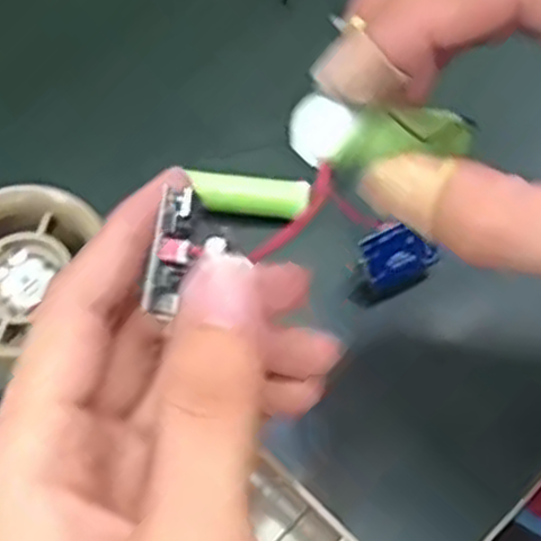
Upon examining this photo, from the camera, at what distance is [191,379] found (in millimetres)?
165

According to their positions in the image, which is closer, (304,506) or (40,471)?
(40,471)

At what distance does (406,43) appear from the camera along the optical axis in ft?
0.550

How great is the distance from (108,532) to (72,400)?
0.092ft

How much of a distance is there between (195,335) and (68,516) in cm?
4.1

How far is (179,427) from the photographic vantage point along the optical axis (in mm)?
162

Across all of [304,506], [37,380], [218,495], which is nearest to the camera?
[218,495]

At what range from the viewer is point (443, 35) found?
0.167 meters

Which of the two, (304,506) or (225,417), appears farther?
(304,506)

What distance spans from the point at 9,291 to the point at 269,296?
107 millimetres

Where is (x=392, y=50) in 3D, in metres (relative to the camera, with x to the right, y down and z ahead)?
(0.024, -0.043, 0.169)

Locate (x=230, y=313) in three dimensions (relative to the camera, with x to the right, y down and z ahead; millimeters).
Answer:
(-8, 8, 172)

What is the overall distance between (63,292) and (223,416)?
5.0cm

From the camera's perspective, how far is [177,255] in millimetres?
190

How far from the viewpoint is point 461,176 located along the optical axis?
0.602ft

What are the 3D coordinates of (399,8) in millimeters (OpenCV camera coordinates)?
(25, -51, 168)

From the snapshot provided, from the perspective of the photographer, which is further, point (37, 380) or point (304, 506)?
point (304, 506)

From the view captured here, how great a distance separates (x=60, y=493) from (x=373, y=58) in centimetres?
10.3

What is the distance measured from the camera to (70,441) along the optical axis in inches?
6.91

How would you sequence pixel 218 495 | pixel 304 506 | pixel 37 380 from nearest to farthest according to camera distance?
pixel 218 495 < pixel 37 380 < pixel 304 506

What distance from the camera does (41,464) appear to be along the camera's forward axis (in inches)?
6.64

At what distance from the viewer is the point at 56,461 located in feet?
0.561

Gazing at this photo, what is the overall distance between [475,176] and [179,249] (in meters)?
0.065
